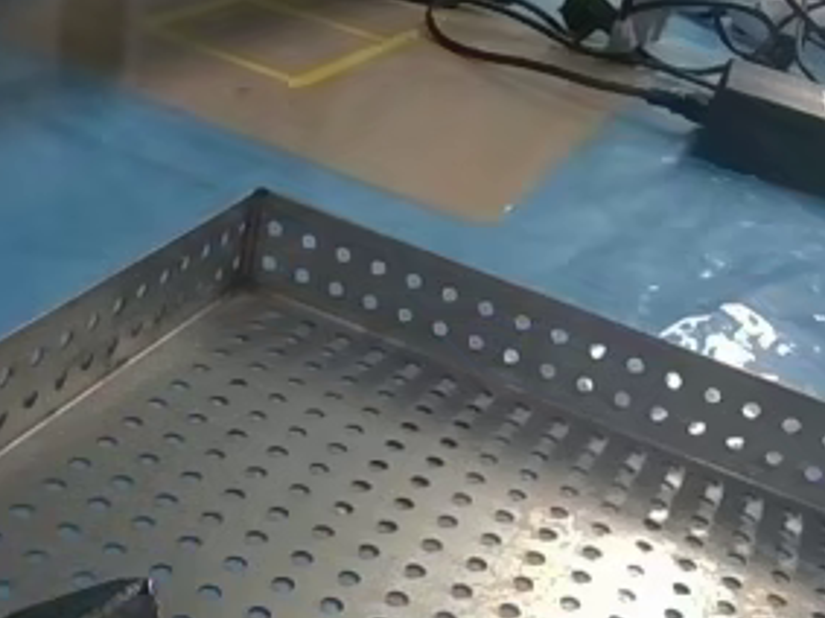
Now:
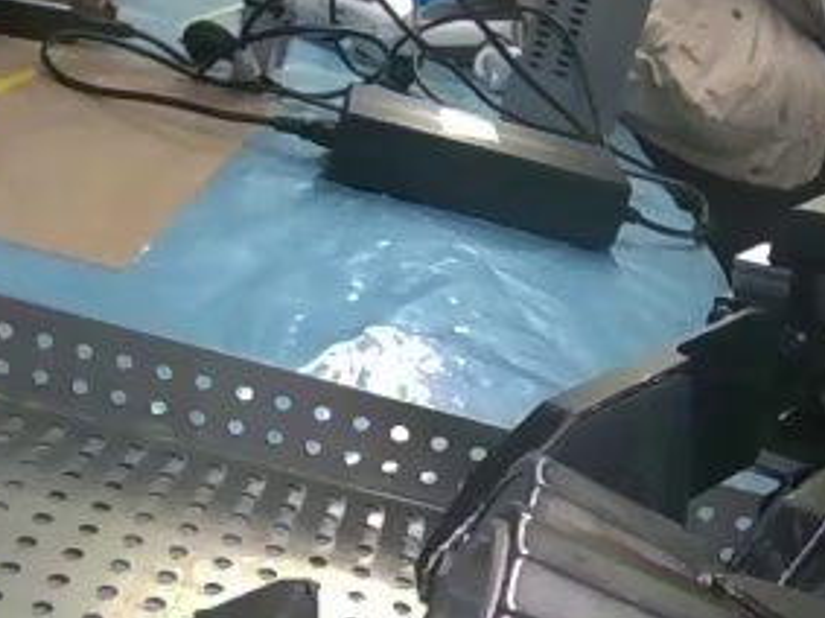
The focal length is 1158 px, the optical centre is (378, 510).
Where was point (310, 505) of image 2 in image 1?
[649, 470]
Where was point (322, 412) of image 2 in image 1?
[673, 379]
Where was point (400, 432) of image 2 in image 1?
[751, 409]
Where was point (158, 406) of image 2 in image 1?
[511, 355]
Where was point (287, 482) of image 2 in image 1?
[627, 444]
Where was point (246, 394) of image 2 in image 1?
[599, 353]
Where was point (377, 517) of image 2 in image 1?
[715, 491]
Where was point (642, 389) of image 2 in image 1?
moved
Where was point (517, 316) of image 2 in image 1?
out of view
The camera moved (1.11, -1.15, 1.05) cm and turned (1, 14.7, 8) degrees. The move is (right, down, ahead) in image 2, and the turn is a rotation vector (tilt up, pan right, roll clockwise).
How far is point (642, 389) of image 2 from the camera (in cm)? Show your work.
Match in image 1: it moved, so can't triangulate
Depth ≈ 17.0 cm
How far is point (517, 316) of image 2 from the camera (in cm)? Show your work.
Match in image 1: out of view, so can't triangulate
Depth ≈ 63.5 cm
